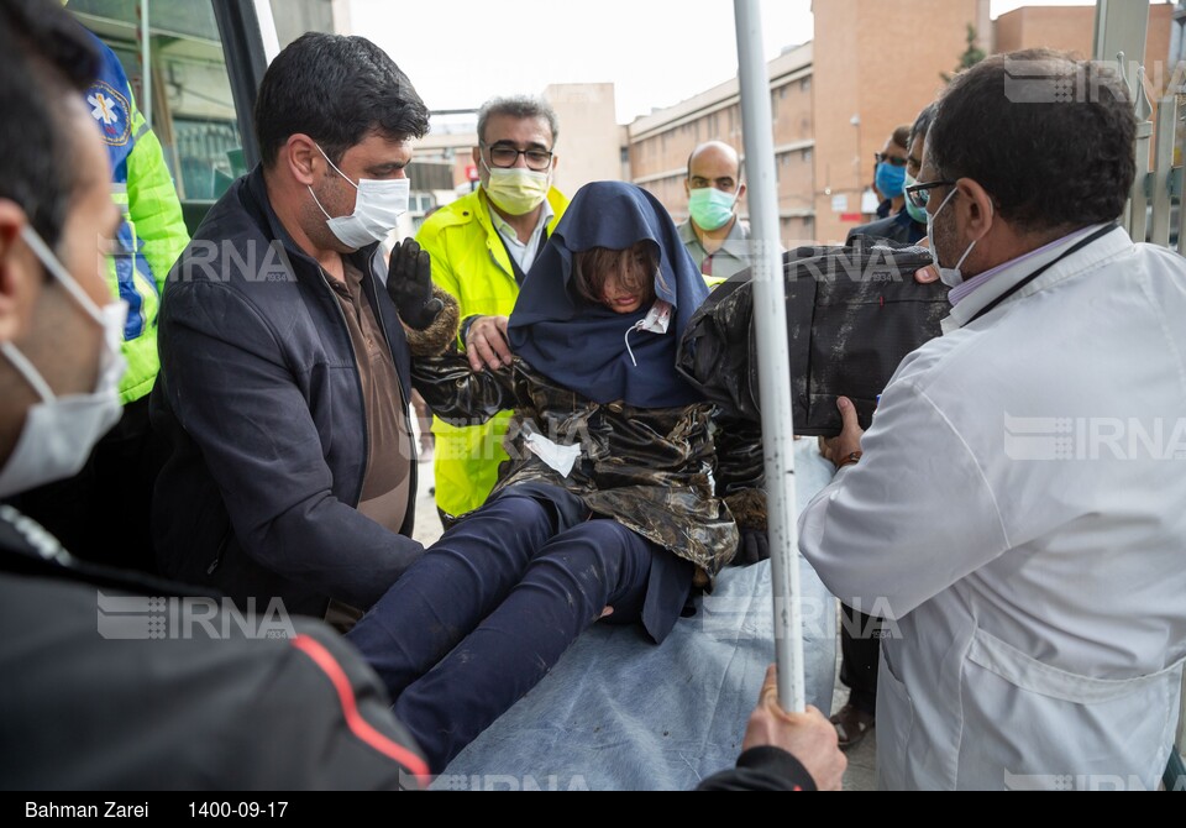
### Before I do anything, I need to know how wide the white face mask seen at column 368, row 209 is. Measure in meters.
0.18 m

